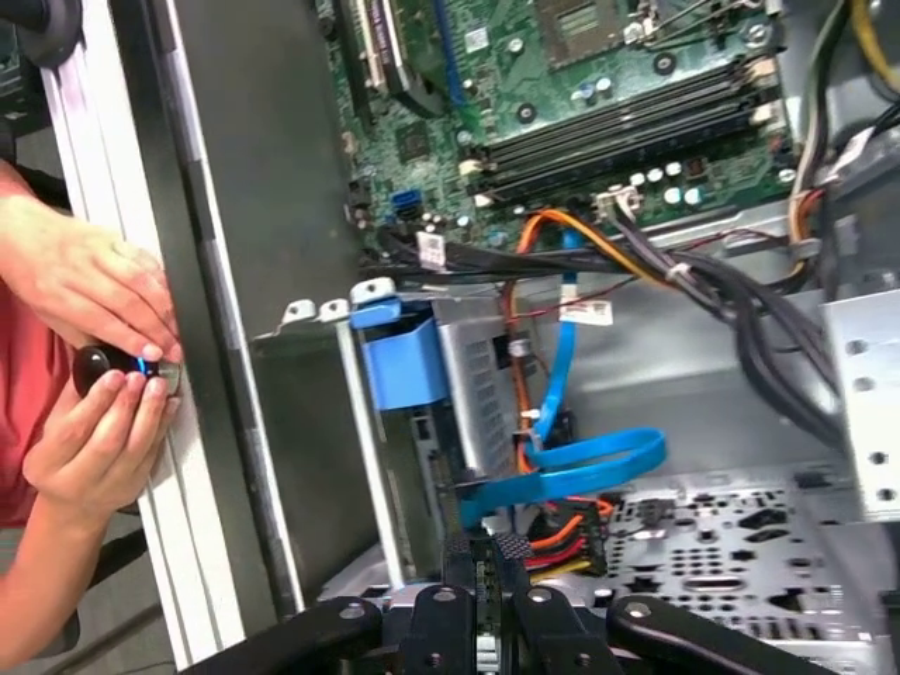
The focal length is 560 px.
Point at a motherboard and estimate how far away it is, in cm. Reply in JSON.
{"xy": [492, 111], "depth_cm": 32.7}
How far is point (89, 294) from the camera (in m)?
0.432
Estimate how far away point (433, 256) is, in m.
0.274
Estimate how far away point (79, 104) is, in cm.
48.5
